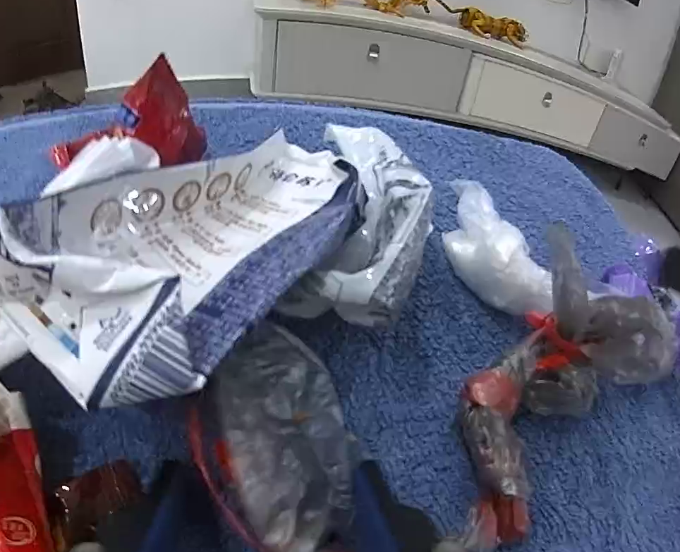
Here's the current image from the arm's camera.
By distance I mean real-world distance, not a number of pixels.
range the spot at column 114, row 72 to the spot at column 181, row 123	60.3 in.
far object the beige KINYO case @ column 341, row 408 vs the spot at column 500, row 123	No beige KINYO case in this image.
3D distance between the large white-and-blue printed bag @ column 164, row 264 and the spot at column 592, row 503	6.6 in.
d(the spot at column 523, row 130, the spot at column 345, row 180)	59.2 in.
